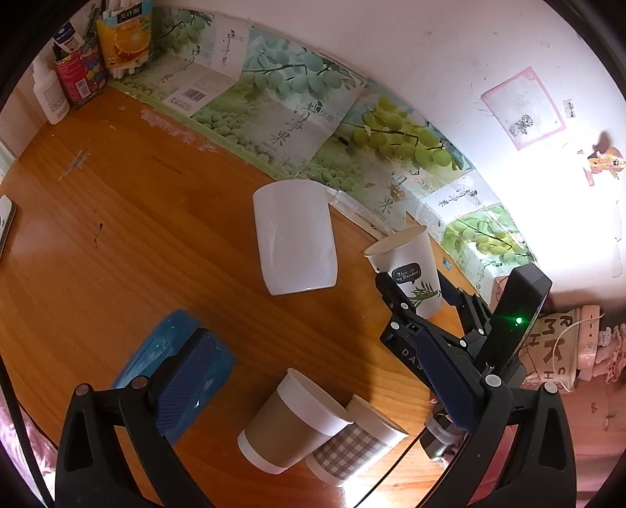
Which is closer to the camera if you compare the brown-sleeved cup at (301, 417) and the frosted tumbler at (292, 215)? brown-sleeved cup
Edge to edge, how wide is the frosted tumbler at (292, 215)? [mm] 61
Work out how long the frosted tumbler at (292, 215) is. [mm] 89
